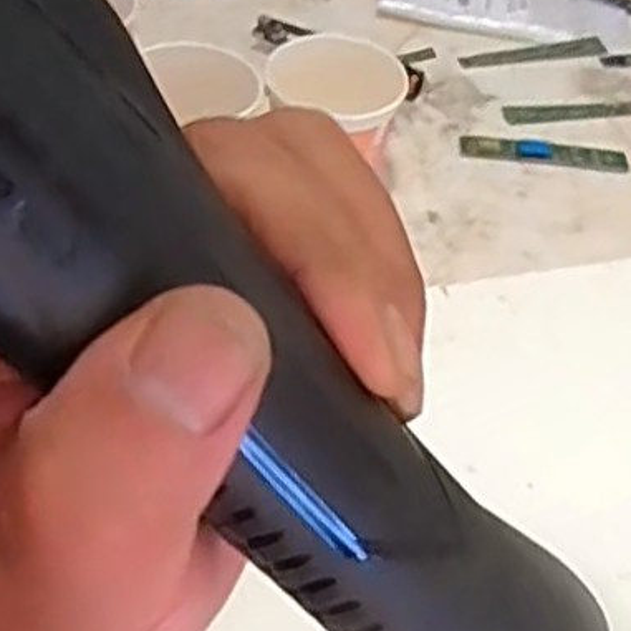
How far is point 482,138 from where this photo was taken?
23.44 inches

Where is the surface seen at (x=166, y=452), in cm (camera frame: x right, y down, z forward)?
(-1.8, 1.6, 12.9)

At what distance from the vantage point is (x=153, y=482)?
129mm

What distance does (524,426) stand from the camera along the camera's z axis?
17.47 inches

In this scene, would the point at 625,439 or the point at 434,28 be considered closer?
the point at 625,439

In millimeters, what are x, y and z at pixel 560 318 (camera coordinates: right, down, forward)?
(113, 1, 493)

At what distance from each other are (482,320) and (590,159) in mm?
159

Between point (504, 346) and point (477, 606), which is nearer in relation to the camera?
point (477, 606)

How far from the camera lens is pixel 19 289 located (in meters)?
0.131

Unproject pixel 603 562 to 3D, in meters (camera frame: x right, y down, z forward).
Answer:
(0.109, 0.092, 0.410)

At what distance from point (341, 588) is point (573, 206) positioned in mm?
434

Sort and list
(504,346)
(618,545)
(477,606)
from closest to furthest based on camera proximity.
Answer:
(477,606) → (618,545) → (504,346)

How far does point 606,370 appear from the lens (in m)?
0.470

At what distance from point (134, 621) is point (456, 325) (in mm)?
344

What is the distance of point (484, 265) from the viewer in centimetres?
53.0

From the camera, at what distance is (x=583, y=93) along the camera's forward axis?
2.094ft

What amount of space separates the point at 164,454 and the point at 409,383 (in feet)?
0.159

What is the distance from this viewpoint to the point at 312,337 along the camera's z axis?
15.6cm

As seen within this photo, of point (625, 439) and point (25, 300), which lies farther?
point (625, 439)

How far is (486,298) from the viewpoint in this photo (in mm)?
500

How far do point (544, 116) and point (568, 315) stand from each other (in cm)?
17.1

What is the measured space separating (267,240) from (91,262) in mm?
36

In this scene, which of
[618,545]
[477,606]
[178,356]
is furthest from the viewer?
[618,545]
